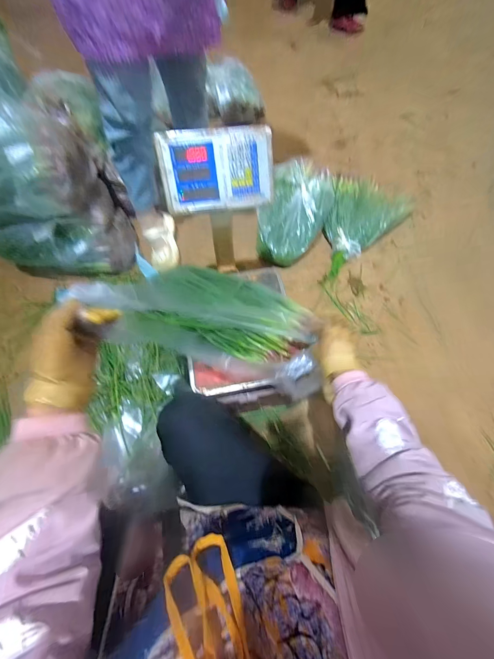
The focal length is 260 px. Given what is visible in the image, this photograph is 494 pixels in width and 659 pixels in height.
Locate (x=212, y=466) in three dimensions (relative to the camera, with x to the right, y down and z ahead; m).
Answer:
(-0.061, 0.244, 0.458)

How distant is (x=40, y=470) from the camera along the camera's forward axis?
24.0 centimetres

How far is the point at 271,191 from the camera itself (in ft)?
1.89

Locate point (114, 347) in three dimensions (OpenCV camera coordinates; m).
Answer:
(-0.451, 0.060, 0.876)

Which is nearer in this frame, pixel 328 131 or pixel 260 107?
pixel 260 107

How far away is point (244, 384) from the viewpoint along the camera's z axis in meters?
0.64

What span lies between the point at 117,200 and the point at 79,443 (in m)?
1.00

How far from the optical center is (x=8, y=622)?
0.19 metres

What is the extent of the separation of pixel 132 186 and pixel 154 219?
5.99 inches

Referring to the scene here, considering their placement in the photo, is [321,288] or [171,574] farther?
[321,288]

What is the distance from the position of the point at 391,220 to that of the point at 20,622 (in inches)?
52.56

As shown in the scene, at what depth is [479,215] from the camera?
3.852 feet

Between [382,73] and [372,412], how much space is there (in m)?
2.23

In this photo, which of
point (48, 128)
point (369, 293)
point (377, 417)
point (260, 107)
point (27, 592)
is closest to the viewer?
point (27, 592)

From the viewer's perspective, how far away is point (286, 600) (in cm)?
19.0

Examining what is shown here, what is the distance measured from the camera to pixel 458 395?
2.789 ft

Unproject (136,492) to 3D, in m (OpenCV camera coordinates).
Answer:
(-0.269, 0.396, 0.628)

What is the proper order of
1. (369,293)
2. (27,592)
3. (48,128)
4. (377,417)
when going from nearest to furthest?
(27,592), (377,417), (48,128), (369,293)

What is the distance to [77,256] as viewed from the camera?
901 millimetres

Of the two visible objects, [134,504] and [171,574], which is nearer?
[171,574]

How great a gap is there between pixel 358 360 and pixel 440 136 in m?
1.39

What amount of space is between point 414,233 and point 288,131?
0.94 meters

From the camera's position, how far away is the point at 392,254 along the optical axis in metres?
1.07
